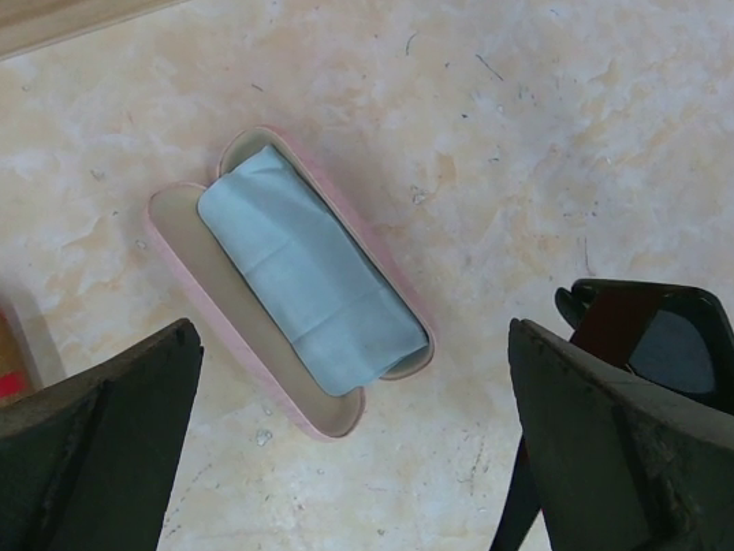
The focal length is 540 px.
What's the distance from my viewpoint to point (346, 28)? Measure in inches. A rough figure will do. 13 inches.
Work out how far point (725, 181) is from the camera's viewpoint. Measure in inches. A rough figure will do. 15 inches.
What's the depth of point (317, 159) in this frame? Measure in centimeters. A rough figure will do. 32 centimeters.
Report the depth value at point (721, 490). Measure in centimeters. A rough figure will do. 6 centimeters.
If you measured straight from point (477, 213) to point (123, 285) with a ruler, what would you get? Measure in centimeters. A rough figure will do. 22 centimeters.
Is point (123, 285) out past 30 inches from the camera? No.
